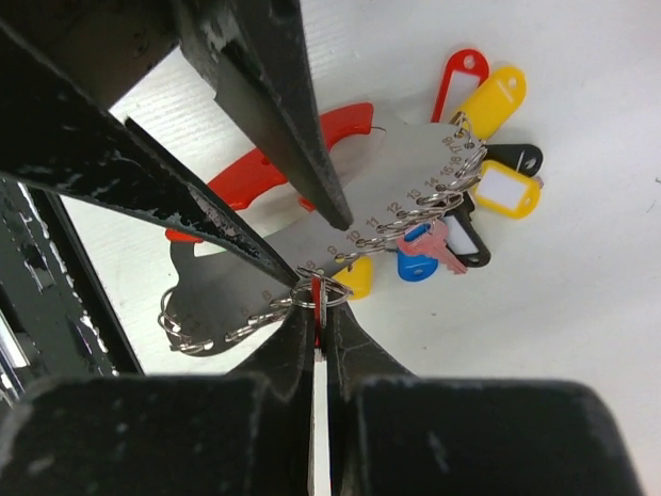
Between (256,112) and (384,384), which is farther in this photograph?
(256,112)

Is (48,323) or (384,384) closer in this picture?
(384,384)

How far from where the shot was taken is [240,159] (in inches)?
7.96

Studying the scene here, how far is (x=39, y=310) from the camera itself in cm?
23.4

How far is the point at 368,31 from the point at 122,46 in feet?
0.455

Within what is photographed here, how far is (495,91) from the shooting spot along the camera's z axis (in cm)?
20.0

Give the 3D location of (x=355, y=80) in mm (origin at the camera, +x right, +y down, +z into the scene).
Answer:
(13, -84, 209)

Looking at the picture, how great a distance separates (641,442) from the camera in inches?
9.65

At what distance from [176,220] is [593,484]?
0.279 feet

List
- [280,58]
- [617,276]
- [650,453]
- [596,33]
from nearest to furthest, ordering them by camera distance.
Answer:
1. [280,58]
2. [596,33]
3. [617,276]
4. [650,453]

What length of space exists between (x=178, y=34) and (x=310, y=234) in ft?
0.257

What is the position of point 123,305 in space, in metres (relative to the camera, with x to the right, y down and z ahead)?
(-0.118, 0.033, 0.234)

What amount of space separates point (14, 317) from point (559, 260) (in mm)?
308

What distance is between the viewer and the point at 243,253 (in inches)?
4.39

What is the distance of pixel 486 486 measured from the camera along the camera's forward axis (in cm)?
2.9

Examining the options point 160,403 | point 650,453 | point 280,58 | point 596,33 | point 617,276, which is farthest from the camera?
point 650,453

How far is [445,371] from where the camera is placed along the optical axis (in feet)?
0.784

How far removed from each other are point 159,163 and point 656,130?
24.2 cm

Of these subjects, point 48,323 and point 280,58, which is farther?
point 48,323

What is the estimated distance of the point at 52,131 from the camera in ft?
0.204

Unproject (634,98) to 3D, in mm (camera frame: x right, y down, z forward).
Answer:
(153, -75, 208)

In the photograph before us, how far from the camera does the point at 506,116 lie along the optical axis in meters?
0.205

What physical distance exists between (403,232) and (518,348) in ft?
0.412
